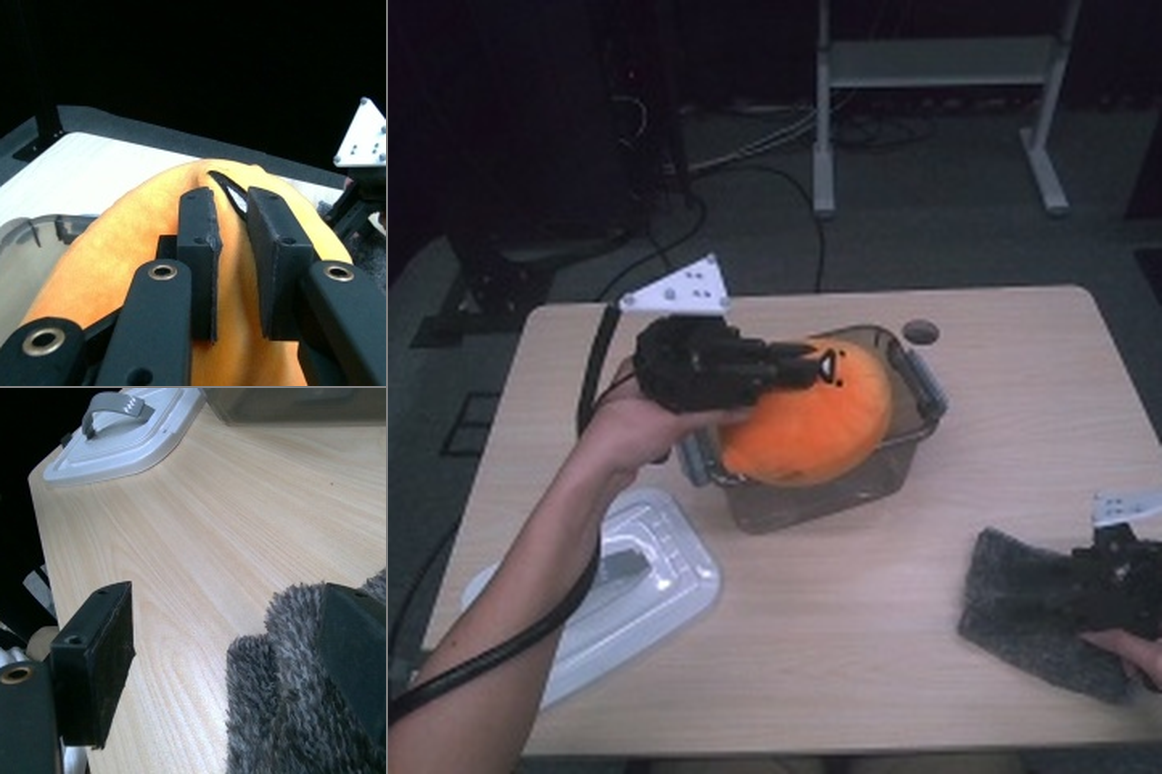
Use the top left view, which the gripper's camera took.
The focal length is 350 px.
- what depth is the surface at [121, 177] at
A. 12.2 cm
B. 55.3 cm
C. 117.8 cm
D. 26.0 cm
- B
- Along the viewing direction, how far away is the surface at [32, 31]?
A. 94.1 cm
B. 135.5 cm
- B
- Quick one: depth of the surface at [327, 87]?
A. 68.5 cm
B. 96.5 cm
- B
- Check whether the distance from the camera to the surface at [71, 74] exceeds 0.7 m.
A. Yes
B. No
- A
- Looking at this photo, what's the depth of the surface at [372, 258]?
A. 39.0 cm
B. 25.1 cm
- A
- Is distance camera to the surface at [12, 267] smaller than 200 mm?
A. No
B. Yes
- A
